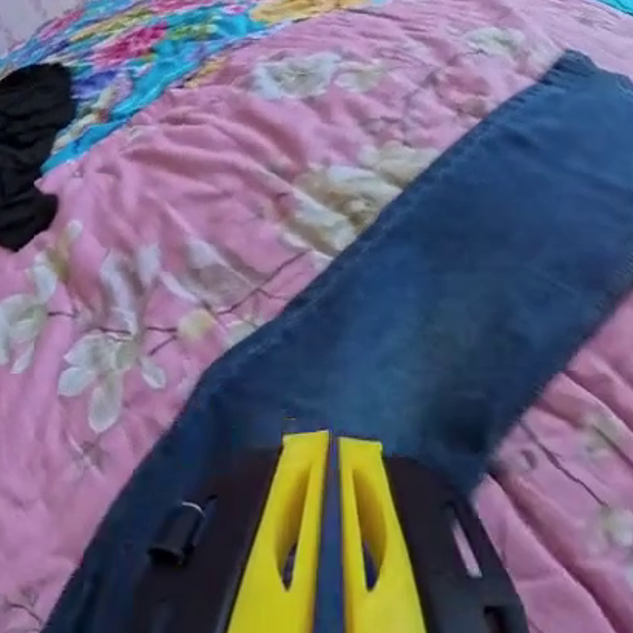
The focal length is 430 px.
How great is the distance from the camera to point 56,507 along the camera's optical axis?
26.1cm

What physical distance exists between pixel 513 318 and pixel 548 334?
26mm

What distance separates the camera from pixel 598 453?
227mm

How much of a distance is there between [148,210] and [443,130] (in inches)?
11.25

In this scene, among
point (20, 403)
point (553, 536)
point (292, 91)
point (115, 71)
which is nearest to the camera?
point (553, 536)

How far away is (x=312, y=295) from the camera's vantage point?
0.985 feet

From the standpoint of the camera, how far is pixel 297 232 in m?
0.361

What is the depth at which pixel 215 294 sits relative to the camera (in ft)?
1.122

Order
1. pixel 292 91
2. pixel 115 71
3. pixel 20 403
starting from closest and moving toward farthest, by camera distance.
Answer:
pixel 20 403 < pixel 292 91 < pixel 115 71

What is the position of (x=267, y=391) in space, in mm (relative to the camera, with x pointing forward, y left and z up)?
(251, 29, -43)

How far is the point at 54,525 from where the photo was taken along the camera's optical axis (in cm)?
25.3

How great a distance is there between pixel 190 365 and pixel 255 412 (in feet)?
0.299

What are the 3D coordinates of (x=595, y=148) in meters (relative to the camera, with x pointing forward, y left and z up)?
(0.360, -0.256, 0.175)

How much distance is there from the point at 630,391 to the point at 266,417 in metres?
0.238

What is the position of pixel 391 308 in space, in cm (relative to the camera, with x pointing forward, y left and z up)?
(28.9, -4.9, 0.6)

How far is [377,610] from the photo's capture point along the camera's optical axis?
0.063 m

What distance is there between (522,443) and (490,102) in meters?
0.360

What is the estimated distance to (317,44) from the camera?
0.538 metres

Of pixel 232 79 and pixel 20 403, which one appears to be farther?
pixel 232 79

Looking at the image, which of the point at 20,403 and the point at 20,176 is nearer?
the point at 20,403

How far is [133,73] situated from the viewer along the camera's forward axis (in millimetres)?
633

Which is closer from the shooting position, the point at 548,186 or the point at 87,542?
the point at 87,542

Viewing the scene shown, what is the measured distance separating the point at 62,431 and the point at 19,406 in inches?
2.31
